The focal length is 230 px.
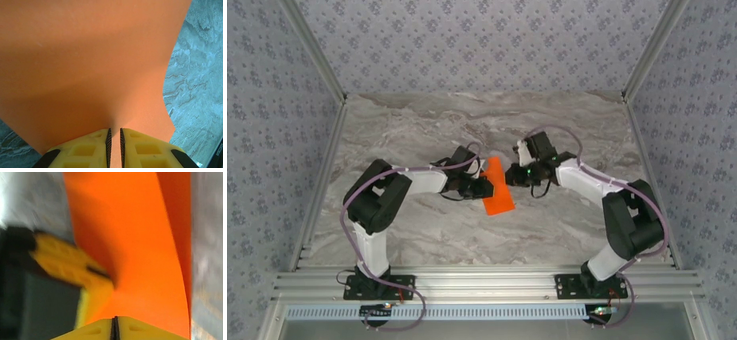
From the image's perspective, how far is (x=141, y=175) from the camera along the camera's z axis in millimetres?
158

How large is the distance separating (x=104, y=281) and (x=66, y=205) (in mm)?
79

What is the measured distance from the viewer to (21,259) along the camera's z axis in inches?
5.36

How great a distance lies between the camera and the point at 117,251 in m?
0.177

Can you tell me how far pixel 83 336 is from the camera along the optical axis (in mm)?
75

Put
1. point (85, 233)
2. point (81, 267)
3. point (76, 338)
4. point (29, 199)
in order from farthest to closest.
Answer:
point (29, 199)
point (85, 233)
point (81, 267)
point (76, 338)

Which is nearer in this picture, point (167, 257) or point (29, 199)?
point (167, 257)

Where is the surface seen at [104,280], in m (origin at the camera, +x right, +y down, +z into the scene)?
(-0.005, 0.017, 0.171)

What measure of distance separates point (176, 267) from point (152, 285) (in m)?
0.023

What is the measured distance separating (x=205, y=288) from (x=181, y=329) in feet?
0.111

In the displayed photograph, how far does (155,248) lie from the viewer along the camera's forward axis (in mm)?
160

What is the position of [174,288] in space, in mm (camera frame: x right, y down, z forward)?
(43, 22, 158)

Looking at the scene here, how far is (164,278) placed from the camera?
0.160 meters

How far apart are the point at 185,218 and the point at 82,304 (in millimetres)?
86

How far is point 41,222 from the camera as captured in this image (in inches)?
8.78

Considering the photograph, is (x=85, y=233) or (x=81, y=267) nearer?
(x=81, y=267)

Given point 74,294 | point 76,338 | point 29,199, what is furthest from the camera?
point 29,199

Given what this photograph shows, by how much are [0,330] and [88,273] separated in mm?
66

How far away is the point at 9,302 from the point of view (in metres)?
0.137

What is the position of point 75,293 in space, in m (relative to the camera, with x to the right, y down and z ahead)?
(-0.022, 0.022, 0.140)

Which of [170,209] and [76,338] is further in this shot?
[170,209]

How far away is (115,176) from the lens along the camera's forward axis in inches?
6.62

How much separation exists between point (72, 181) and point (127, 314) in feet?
0.386
